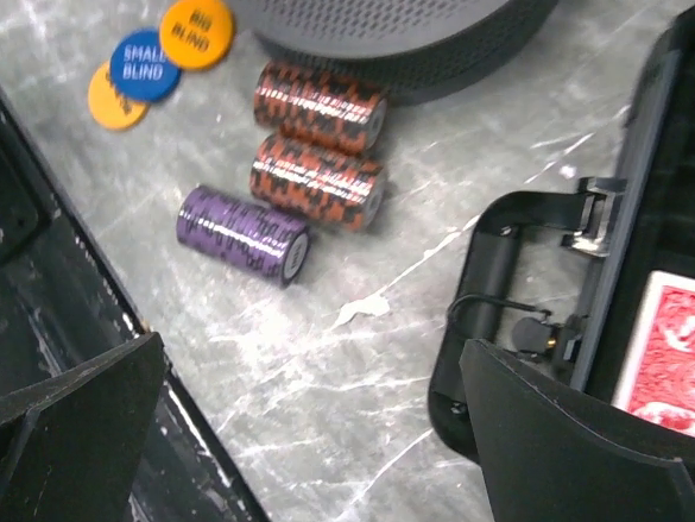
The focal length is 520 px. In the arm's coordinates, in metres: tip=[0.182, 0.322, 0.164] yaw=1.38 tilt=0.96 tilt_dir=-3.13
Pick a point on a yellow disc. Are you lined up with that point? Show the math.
Yellow disc: at (196, 26)
Going straight down, the gripper lands at: (394, 331)
Gap right in the picture ~ -0.122 m
Gap up in the picture ~ 0.191 m
Picture right, in the arm's axes = (cos(yaw), sin(yaw)) = (cos(1.38), sin(1.38)) = (0.190, 0.982)
Picture up, in the arm's axes = (-sin(yaw), cos(yaw)) = (-0.982, 0.190)
Move = gap right * picture right + gap up * picture up = -0.122 * (0.190, 0.982) + 0.191 * (-0.982, 0.190) = (-0.211, -0.084) m
Target = tip + move = (0.182, 0.322) + (-0.211, -0.084) = (-0.029, 0.238) m
Length of the move = sqrt((-0.211)**2 + (-0.084)**2) = 0.227 m
Lined up (within 0.02 m)? 0.227 >= 0.02, so no
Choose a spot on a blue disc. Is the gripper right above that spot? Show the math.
Blue disc: at (144, 71)
Going straight down, the gripper lands at: (394, 331)
Gap right in the picture ~ -0.158 m
Gap up in the picture ~ 0.166 m
Picture right, in the arm's axes = (cos(yaw), sin(yaw)) = (cos(1.38), sin(1.38)) = (0.190, 0.982)
Picture up, in the arm's axes = (-sin(yaw), cos(yaw)) = (-0.982, 0.190)
Move = gap right * picture right + gap up * picture up = -0.158 * (0.190, 0.982) + 0.166 * (-0.982, 0.190) = (-0.193, -0.124) m
Target = tip + move = (0.182, 0.322) + (-0.193, -0.124) = (-0.011, 0.198) m
Length of the move = sqrt((-0.193)**2 + (-0.124)**2) = 0.229 m
Lined up (within 0.02 m)? 0.229 >= 0.02, so no
